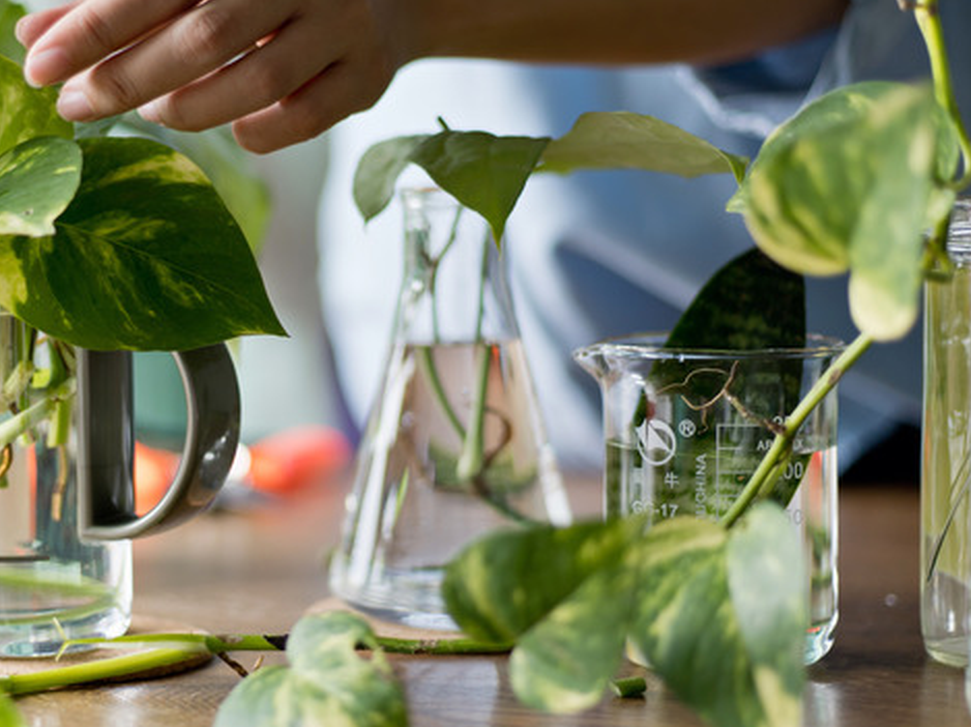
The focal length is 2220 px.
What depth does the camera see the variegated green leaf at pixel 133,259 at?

638 mm

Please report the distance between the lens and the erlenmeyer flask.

741 mm

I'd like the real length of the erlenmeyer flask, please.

139 mm

